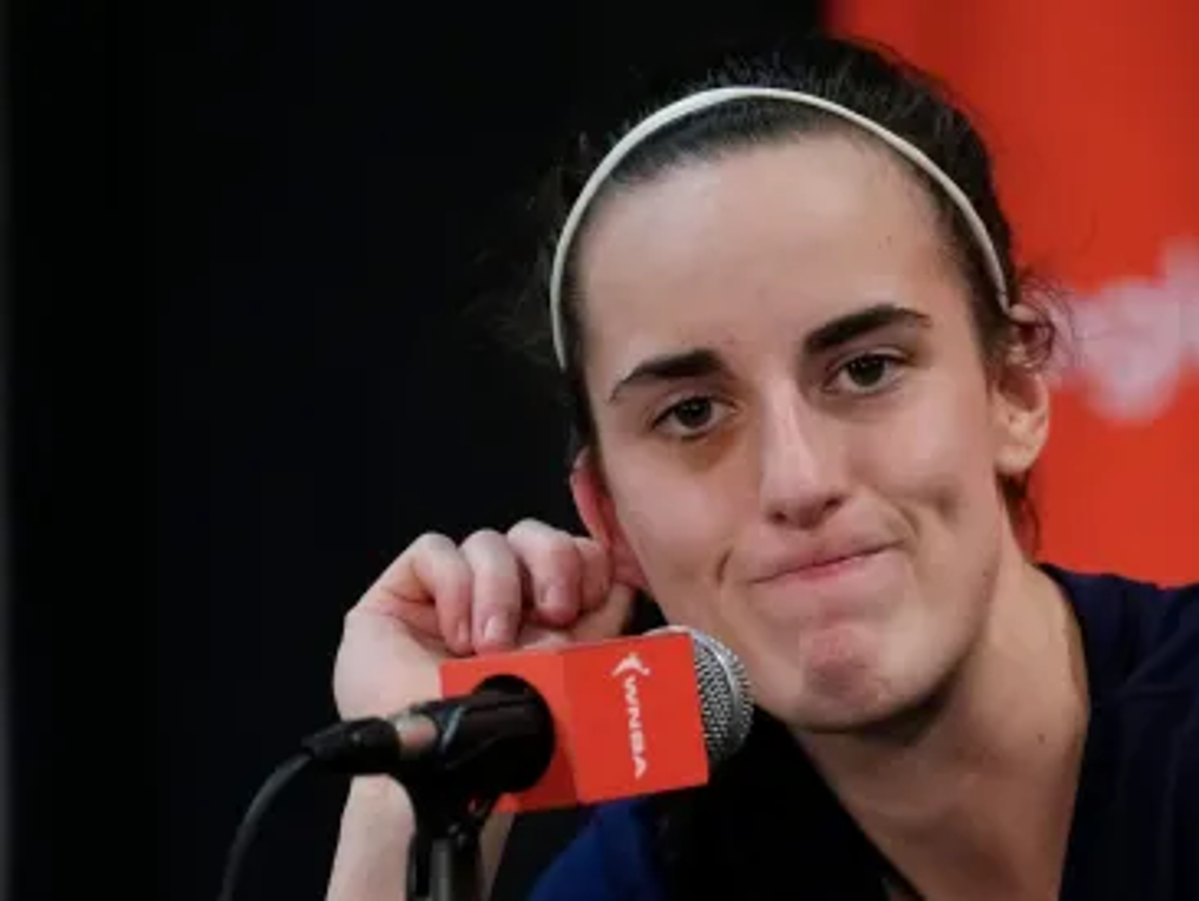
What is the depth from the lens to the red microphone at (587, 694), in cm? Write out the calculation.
Edge pixels: (314, 762), (750, 699)
Real size parallel to the image plane ≈ 13.4 cm
Size in the image = sqrt((750 - 314)^2 + (762 - 699)^2) = 441 px
Focal length ≈ 12620 px
Distance from the camera = focal length * real size / size in the image = 12620 * 13.4 / 441 = 383.5 cm
